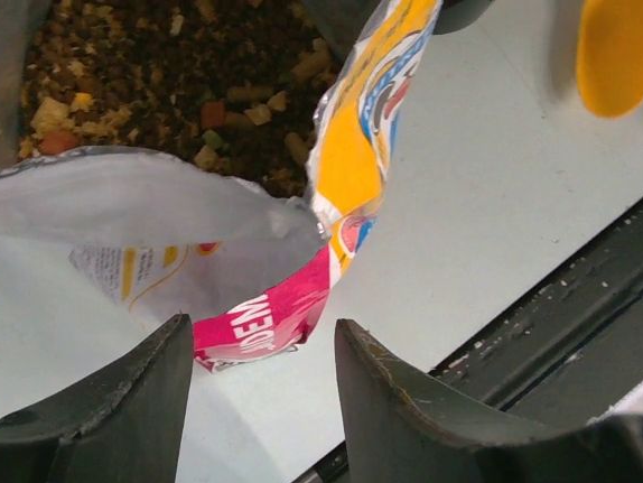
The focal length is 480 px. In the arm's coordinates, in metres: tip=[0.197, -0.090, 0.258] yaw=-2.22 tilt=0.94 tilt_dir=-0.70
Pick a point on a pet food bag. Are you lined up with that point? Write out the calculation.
Pet food bag: pixel (159, 133)
Going straight down, the gripper lands at: (249, 316)
Offset right in the picture ≈ -0.051 m
Offset up in the picture ≈ 0.103 m
Picture right, in the arm's axes = (cos(yaw), sin(yaw)) = (cos(-2.22), sin(-2.22)) = (-0.605, -0.797)
Picture up, in the arm's axes = (-sin(yaw), cos(yaw)) = (0.797, -0.605)
Move = offset right × picture right + offset up × picture up = -0.051 × (-0.605, -0.797) + 0.103 × (0.797, -0.605) = (0.113, -0.022) m
New position = tip + move = (0.197, -0.090) + (0.113, -0.022) = (0.310, -0.112) m
Distance to move = √(0.113² + (-0.022)²) = 0.115 m
Lined up (within 0.02 m)? 0.115 ≥ 0.02, so no
